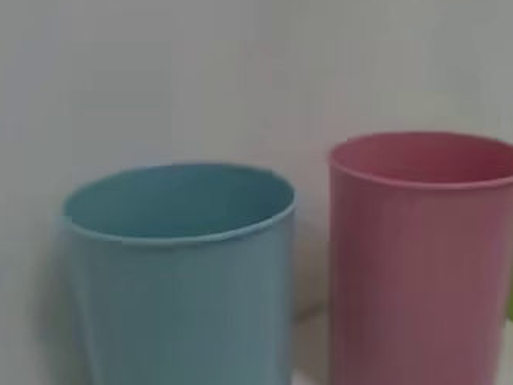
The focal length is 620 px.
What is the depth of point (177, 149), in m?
0.531
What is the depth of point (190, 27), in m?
0.504
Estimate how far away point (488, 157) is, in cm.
54.0
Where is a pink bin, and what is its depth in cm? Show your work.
Pixel: (423, 257)
Edge pixels: (330, 282), (509, 282)
Apparent span = 509 - 330 = 179 px
True span ≈ 14.2 cm
Depth = focal length × true span / apparent span = 620 × 14.2 / 179 = 49.2 cm
